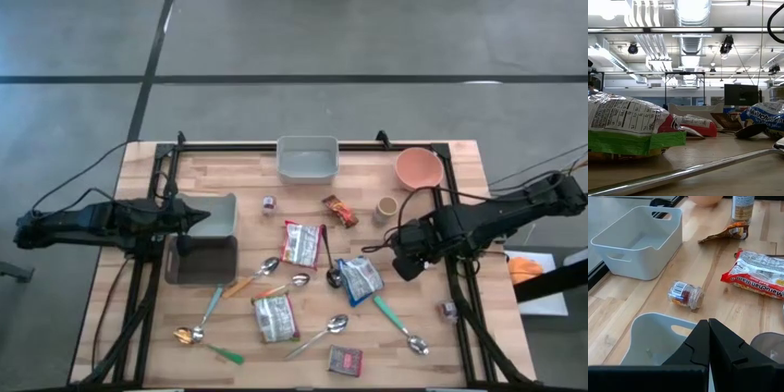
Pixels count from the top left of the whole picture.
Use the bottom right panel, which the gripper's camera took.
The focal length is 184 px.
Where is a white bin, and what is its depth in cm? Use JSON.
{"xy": [641, 242], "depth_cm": 49.8}
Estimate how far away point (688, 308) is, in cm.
33.2
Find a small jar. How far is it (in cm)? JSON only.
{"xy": [686, 295], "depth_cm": 31.1}
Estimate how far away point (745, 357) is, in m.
0.062
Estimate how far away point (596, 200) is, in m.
3.467
